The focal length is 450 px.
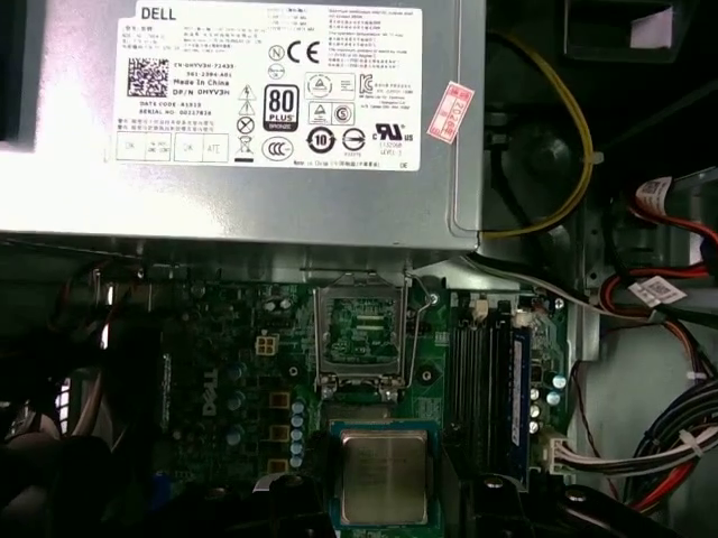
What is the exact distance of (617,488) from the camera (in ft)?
0.75

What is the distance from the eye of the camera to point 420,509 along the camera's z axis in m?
0.15

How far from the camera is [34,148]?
110 mm

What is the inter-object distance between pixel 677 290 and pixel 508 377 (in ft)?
0.31

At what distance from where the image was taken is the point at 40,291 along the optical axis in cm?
15.7

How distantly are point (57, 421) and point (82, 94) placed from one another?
105mm

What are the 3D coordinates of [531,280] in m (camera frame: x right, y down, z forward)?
(0.097, 0.003, 0.249)

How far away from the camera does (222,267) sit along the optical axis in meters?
0.26

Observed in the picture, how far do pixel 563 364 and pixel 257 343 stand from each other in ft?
0.57

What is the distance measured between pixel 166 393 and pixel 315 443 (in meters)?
0.14

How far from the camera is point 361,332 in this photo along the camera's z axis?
0.826ft

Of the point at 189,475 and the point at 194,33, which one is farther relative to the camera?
the point at 189,475

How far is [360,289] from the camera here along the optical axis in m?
0.25

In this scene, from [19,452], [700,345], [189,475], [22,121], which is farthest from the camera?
[189,475]

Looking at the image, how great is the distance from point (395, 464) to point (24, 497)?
0.11 metres

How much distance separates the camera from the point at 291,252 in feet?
0.46

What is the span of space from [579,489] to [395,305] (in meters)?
0.15

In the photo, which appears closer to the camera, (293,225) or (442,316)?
(293,225)

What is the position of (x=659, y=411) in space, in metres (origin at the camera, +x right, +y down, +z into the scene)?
(0.183, 0.083, 0.266)

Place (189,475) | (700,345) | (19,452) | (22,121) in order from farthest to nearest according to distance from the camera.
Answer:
(189,475), (700,345), (19,452), (22,121)

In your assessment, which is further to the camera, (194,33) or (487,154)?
(487,154)

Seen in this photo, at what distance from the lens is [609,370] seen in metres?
0.27

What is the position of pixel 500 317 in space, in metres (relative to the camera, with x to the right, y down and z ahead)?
(0.078, 0.023, 0.243)
